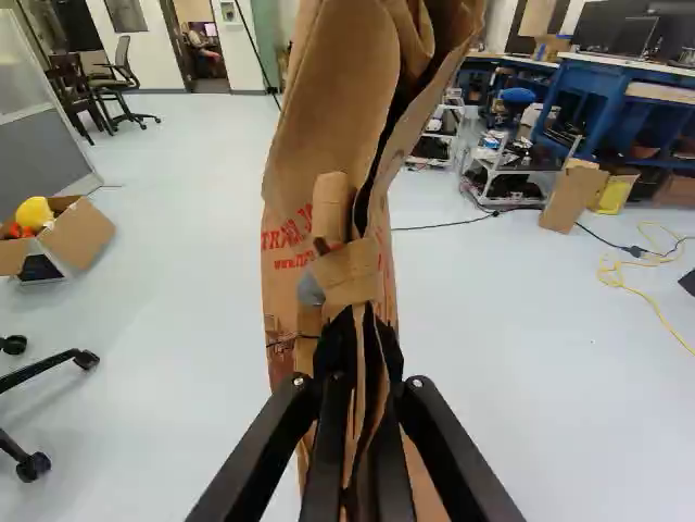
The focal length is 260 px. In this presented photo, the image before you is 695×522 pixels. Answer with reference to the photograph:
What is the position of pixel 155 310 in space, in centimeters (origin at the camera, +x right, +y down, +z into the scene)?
(-98.4, 18.6, 126.1)

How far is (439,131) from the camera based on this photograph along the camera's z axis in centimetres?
272.3

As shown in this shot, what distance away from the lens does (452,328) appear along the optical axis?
4.051ft

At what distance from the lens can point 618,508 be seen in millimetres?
735

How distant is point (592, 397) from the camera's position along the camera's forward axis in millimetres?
997

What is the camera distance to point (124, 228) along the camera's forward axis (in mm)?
1764

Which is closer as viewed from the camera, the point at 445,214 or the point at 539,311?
the point at 539,311

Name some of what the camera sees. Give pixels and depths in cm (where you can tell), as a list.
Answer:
- grocery bag (290, 234)
- open cardboard box (84, 234): 141.7 cm

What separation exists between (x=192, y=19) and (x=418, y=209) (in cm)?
662.6

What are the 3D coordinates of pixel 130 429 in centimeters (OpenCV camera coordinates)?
(-78.3, 54.3, 88.0)

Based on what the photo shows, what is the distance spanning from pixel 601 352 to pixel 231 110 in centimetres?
585.4

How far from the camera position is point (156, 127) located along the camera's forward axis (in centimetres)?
372.4

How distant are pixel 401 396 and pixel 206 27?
788.0 centimetres

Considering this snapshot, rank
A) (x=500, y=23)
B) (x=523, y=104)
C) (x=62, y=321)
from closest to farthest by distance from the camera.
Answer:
(x=62, y=321) < (x=523, y=104) < (x=500, y=23)

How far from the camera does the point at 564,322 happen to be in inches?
50.24

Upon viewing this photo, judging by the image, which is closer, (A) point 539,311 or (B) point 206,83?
(A) point 539,311

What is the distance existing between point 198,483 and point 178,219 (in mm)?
1717

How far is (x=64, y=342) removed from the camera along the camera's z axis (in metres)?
1.102
